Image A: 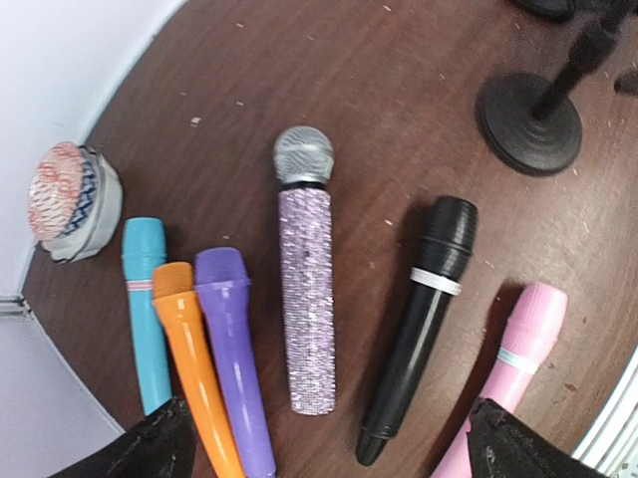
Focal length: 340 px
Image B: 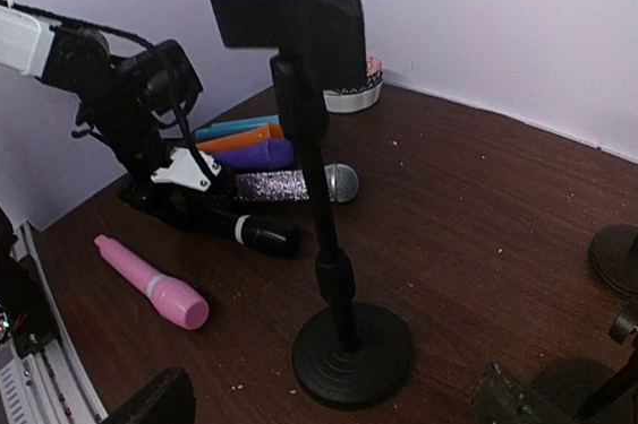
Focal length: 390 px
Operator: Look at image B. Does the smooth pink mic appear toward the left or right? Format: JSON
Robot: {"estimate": "left"}
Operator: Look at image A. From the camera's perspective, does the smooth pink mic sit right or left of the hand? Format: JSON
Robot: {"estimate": "right"}
